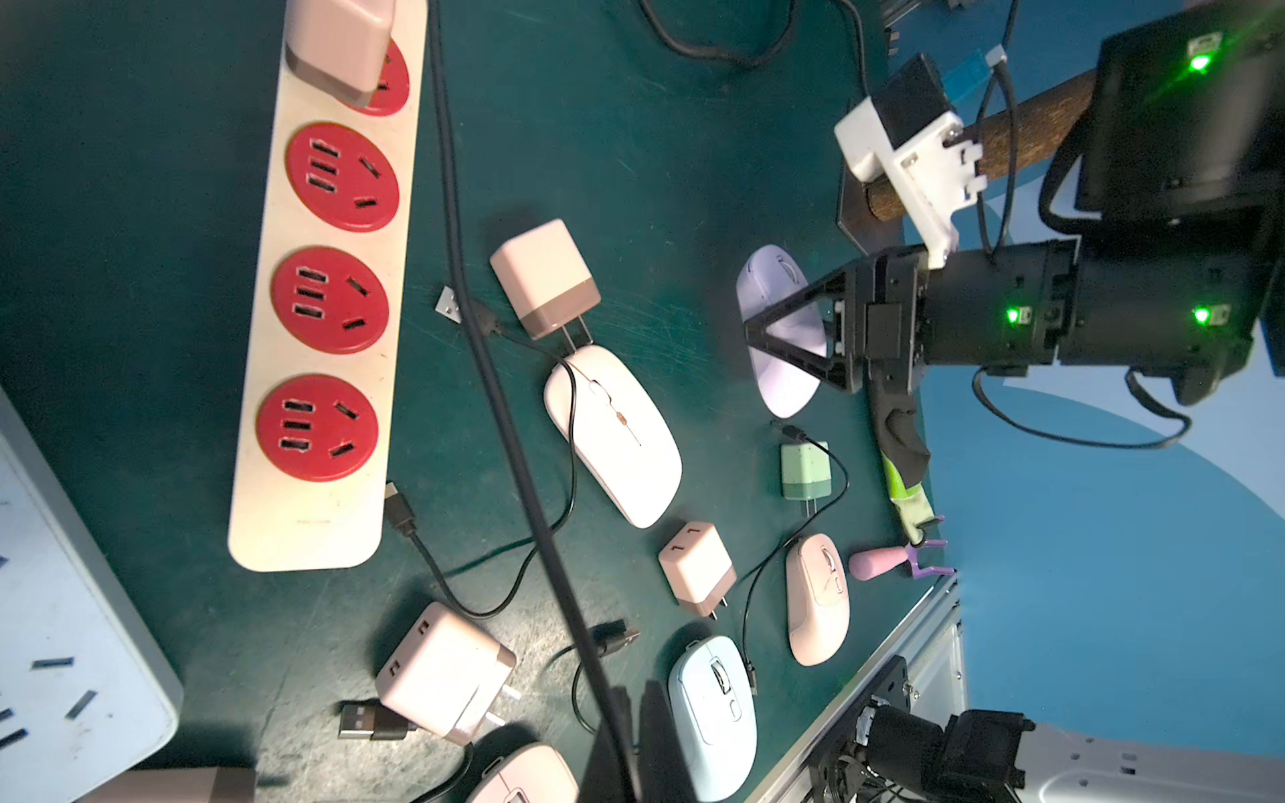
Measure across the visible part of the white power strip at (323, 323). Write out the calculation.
Physical span ~ 16.2 cm
Edges: (301, 569), (343, 104)
Span in the image = sqrt((343 - 301)**2 + (569 - 104)**2) = 467 px
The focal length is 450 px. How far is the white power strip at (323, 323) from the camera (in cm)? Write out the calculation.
Depth = focal length * physical span / span in the image = 450 * 16.2 / 467 = 15.6 cm
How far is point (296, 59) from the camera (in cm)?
15.1
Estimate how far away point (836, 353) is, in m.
0.269
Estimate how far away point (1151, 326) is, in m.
0.181
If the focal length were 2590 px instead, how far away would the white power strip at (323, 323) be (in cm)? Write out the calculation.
Depth = focal length * physical span / span in the image = 2590 * 16.2 / 467 = 89.8 cm
